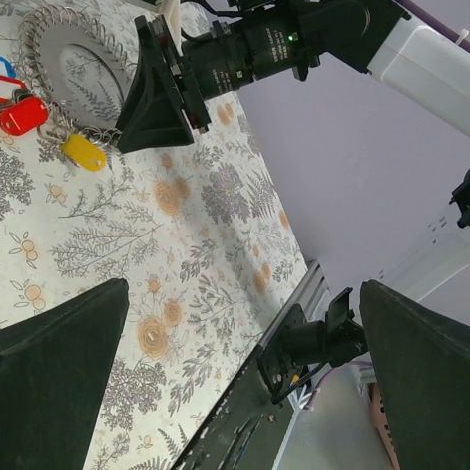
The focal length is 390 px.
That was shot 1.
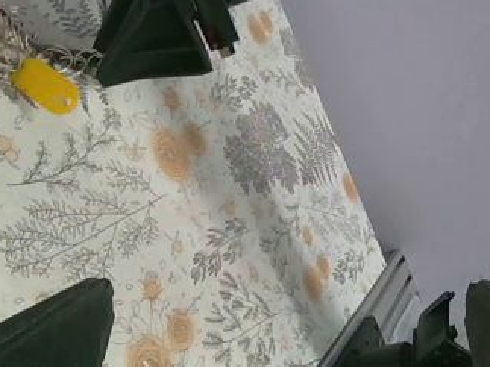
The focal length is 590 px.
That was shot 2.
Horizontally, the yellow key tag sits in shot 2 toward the left.
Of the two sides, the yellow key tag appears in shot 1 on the left.
